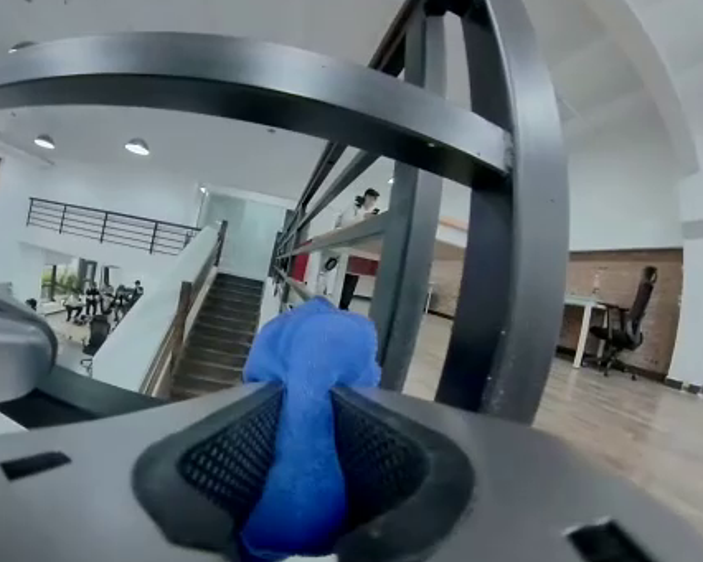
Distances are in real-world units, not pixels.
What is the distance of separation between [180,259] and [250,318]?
1.954 meters

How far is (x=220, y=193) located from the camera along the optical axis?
690.1 centimetres

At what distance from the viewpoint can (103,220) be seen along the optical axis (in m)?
4.476

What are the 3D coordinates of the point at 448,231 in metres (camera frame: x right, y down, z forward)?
(0.314, -0.155, 0.792)

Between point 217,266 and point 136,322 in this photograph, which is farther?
point 217,266

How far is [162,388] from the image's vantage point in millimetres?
3007

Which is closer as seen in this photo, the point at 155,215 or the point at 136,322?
the point at 136,322

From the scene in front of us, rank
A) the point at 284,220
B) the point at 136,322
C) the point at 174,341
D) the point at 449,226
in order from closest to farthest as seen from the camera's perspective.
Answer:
1. the point at 449,226
2. the point at 136,322
3. the point at 174,341
4. the point at 284,220

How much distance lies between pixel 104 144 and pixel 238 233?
4727 mm

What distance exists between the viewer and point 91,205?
4363 mm

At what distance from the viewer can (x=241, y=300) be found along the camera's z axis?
5088 millimetres

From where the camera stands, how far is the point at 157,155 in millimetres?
4696

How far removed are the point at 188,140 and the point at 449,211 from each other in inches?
259.54

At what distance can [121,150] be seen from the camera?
13.962ft

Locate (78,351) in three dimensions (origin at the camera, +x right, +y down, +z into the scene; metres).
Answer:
(-6.594, 1.962, 3.871)

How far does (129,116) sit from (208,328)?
553.2cm

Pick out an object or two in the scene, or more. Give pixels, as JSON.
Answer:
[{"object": "blue cloth", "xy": [304, 383]}]

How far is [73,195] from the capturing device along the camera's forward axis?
4085mm
